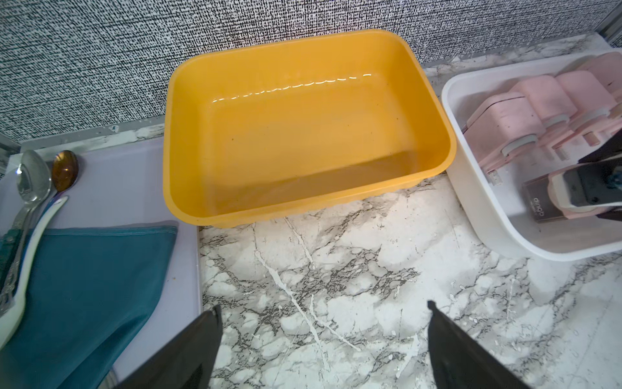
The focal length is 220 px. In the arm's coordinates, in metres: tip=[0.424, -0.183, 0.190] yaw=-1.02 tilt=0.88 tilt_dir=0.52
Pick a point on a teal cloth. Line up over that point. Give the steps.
Teal cloth: pixel (98, 274)
Where the gripper would land: (313, 307)
Gap right in the image ≈ -0.264 m
Gap up in the image ≈ 0.036 m
Image right, in the arm's axes = (cos(yaw), sin(yaw)) = (cos(-1.02), sin(-1.02)) = (0.523, -0.852)
Image up, in the arm's axes = (-sin(yaw), cos(yaw)) = (0.852, 0.523)
Move = gap right × image right + gap up × image up = -0.264 × (0.523, -0.852) + 0.036 × (0.852, 0.523) = (-0.107, 0.244) m
Target = tip + move = (0.424, -0.183) + (-0.107, 0.244) = (0.317, 0.061) m
Distance to move = √((-0.107)² + 0.244²) = 0.266 m
Lined up before moving (within 0.02 m)? 0.266 ≥ 0.02, so no
